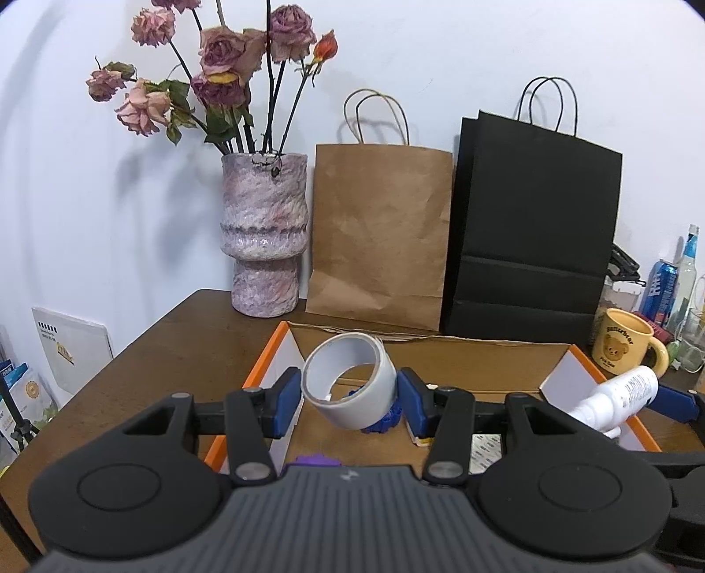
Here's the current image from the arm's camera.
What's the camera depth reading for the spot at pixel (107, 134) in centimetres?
Approximately 49.7 cm

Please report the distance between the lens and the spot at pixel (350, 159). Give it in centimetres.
Approximately 45.0 cm

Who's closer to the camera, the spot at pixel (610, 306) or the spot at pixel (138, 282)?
The spot at pixel (610, 306)

